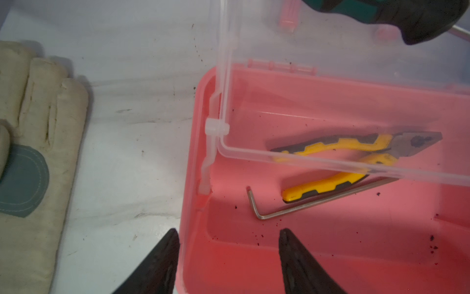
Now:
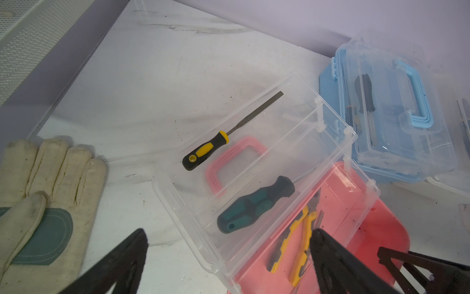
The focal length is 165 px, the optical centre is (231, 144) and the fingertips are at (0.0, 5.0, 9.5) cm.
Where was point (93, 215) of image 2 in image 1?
[74, 162]
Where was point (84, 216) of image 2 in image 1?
[61, 162]
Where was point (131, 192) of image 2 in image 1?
[125, 136]
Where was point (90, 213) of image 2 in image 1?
[68, 159]
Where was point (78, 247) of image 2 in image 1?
[57, 202]
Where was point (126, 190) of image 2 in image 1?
[118, 132]
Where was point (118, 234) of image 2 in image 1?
[109, 192]
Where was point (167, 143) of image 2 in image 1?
[178, 64]
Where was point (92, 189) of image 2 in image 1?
[67, 125]
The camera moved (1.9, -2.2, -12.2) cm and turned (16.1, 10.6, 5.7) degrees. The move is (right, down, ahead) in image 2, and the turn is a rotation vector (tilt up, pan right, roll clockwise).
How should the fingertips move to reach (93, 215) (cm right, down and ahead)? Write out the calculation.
Same point in image 1: (74, 162)
Lens distortion: small
Corrected for the turn = (74, 162) rotated by (-16.1, -10.6, -5.7) degrees = (-14, 247)
Disparity in x = -14 - 93 = -107 px
Pixels from centre = -14 - 231 = -245 px
Depth = (focal length * move right - pixels from centre * move ahead) / disparity = (165 * 1.9 - (-245) * (-12.2)) / (-107) = (313.5 - 2989) / (-107) = -2675.5 / (-107) = 25.0 cm
Right of the camera ≈ -21.0 cm
Down from the camera ≈ 10.1 cm
Offset = (right, down, depth) - fingertips = (-21.0, 10.1, 25.0) - (0.0, 5.0, 9.5) = (-21.0, 5.1, 15.5) cm
Between the fingers? no
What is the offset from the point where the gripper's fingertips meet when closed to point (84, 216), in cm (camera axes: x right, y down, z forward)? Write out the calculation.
Same point in image 1: (61, 162)
Lens distortion: small
Corrected for the turn = (61, 162) rotated by (-16.1, -10.6, -5.7) degrees = (-37, 251)
Disparity in x = -37 - 84 = -121 px
Pixels from centre = -37 - 231 = -268 px
Depth = (focal length * move right - pixels from centre * move ahead) / disparity = (165 * 1.9 - (-268) * (-12.2)) / (-121) = (313.5 - 3269.6) / (-121) = -2956.1 / (-121) = 24.4 cm
Right of the camera ≈ -21.8 cm
Down from the camera ≈ 10.0 cm
Offset = (right, down, depth) - fingertips = (-21.8, 10.0, 24.4) - (0.0, 5.0, 9.5) = (-21.8, 5.0, 14.9) cm
Between the fingers? no
